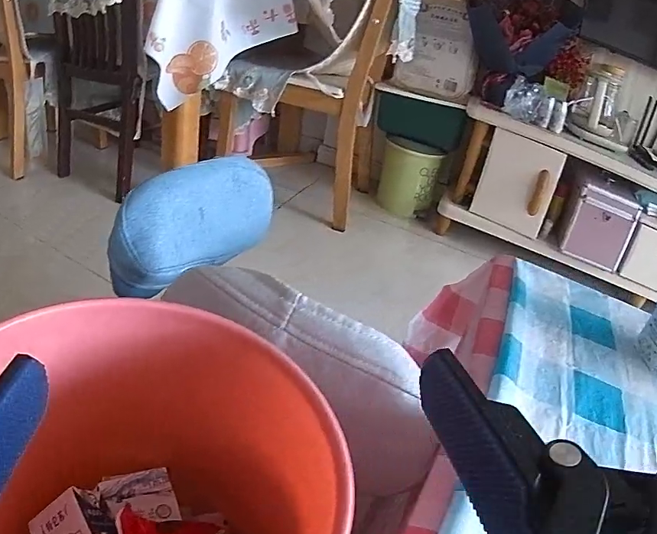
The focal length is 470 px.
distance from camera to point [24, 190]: 130.2 cm
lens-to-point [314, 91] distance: 125.4 cm
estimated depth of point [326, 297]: 117.8 cm
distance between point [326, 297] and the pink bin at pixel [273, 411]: 93.5 cm
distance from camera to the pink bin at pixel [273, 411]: 24.4 cm
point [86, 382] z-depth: 25.1 cm
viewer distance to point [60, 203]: 128.0 cm
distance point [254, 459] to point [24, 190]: 144.6 cm
